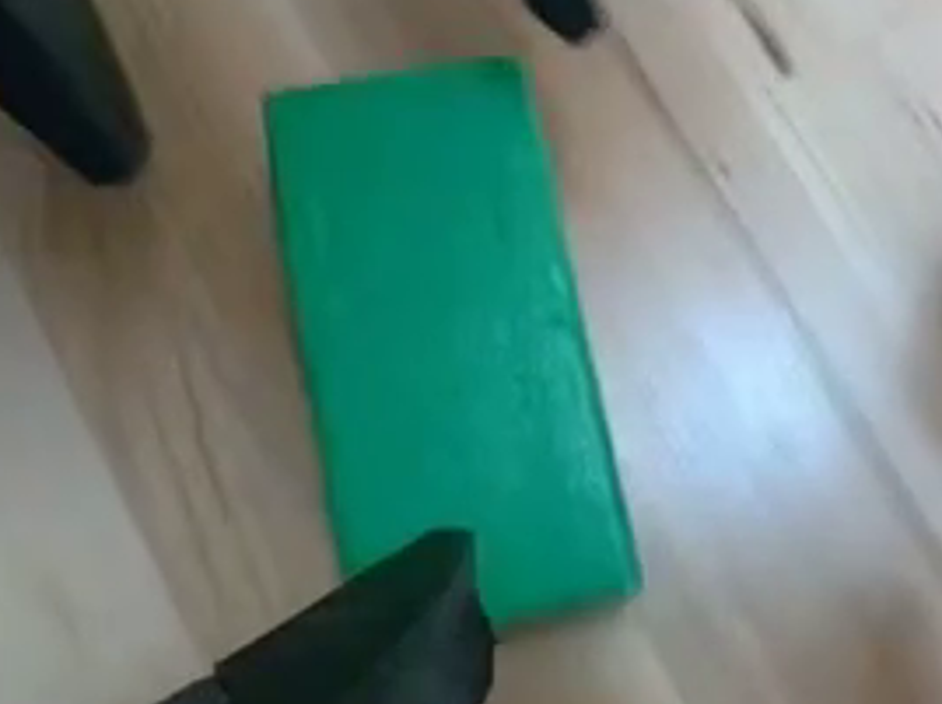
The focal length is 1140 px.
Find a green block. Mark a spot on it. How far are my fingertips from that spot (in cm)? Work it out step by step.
Where the fingertips would meet: at (752, 575), depth ≈ 10.9 cm
Green block: at (428, 271), depth ≈ 12.2 cm
Ahead = object depth - fingertip depth = 12.2 - 10.9 = 1.3 cm
Right of the fingertips ≈ -3.3 cm
Down from the fingertips ≈ -3.0 cm
Total distance = sqrt(ahead^2 + right^2 + down^2) = sqrt(1.3^2 + (-3.3)^2 + (-3.0)^2) = 4.6 cm
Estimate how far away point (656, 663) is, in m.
0.13
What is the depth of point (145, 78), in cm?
14.0
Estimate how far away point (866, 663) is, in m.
0.13
